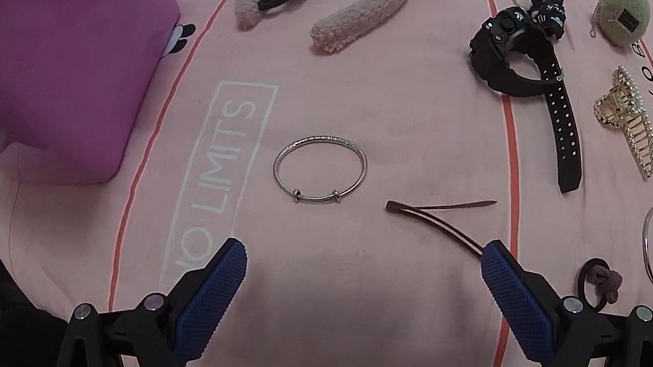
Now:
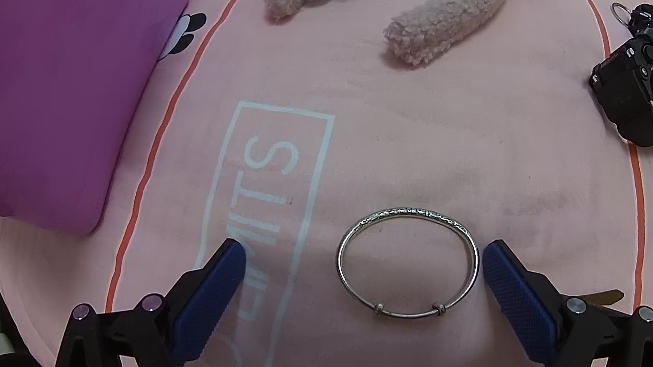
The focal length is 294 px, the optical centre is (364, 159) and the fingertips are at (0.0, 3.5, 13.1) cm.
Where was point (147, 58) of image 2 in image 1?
[151, 56]
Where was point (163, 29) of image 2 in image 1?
[162, 36]
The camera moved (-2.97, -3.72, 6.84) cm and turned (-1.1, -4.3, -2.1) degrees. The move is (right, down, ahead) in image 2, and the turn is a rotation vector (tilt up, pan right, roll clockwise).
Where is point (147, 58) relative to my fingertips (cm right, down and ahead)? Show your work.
In image 1: (151, 56)
Lens distortion: too large to triangulate
Estimated depth ≈ 14.0 cm
Right of the camera ≈ -13.7 cm
Down from the camera ≈ -6.4 cm
From the fingertips = (right, down, depth) - fingertips = (-13.7, -6.4, 14.0) - (0.0, 3.5, 13.1) = (-13.7, -9.9, 0.9) cm
If I closed now, would that point be between the fingertips? no
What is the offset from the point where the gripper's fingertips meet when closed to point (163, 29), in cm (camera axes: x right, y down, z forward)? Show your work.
In image 1: (162, 36)
Lens distortion: too large to triangulate
Estimated depth ≈ 15.0 cm
Right of the camera ≈ -13.7 cm
Down from the camera ≈ -8.8 cm
From the fingertips = (right, down, depth) - fingertips = (-13.7, -8.8, 15.0) - (0.0, 3.5, 13.1) = (-13.7, -12.3, 1.9) cm
If I closed now, would that point be between the fingertips? no
